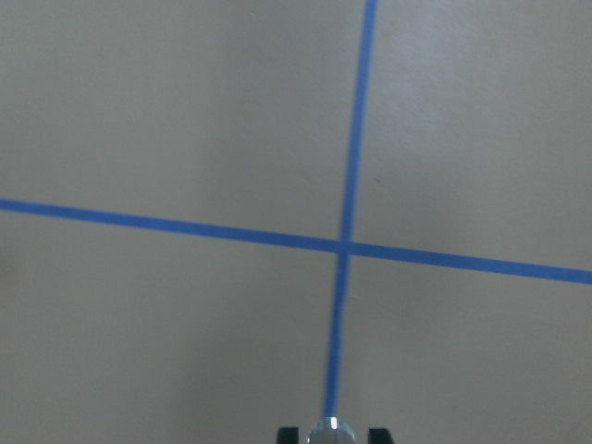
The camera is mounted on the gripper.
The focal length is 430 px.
- From where this photo was taken, how far away is pixel (161, 347)? Give it in cm. A rough figure will do. Return JSON.
- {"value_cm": 34}
- From where this photo was taken, how far away is pixel (140, 281)? Give it in cm. A rough figure will do. Return JSON.
- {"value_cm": 35}
- From where this photo was taken, how far away is pixel (83, 340)? Give it in cm. A rough figure will do. Return JSON.
- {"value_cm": 35}
- From where this photo was taken, how far away is pixel (489, 78)? Give it in cm. A rough figure will do. Return JSON.
- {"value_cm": 35}
- From where this photo was taken, how far away is pixel (102, 212)? Give it in cm. A rough figure will do. Return JSON.
- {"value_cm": 36}
- From where this photo was taken, how far away is pixel (464, 302)? Give it in cm. A rough figure will do. Return JSON.
- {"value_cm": 33}
- How much distance separates the camera from pixel (186, 214)? Give it in cm. A rough figure will do. Return JSON.
- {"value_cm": 35}
